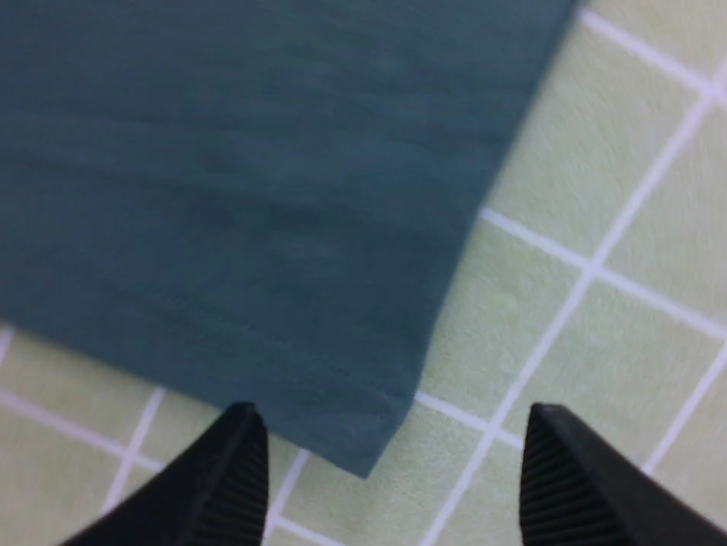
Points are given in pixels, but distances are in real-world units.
The distance of the spot at (593, 252) from the spot at (352, 296) is about 5.8 cm.
Judging by eye, the spot at (553, 67) is 15.6 cm from the camera.
The actual distance between the spot at (330, 218) and the spot at (59, 468) is close to 9.4 cm.
Taking depth into account, the spot at (20, 152) and the spot at (456, 331) are 11.0 cm apart.
The depth at the spot at (20, 152) is 16.2 cm.
Seen from the camera, the spot at (593, 252) lies at a depth of 16.1 cm.
The spot at (456, 331) sits 16.5 cm from the camera.
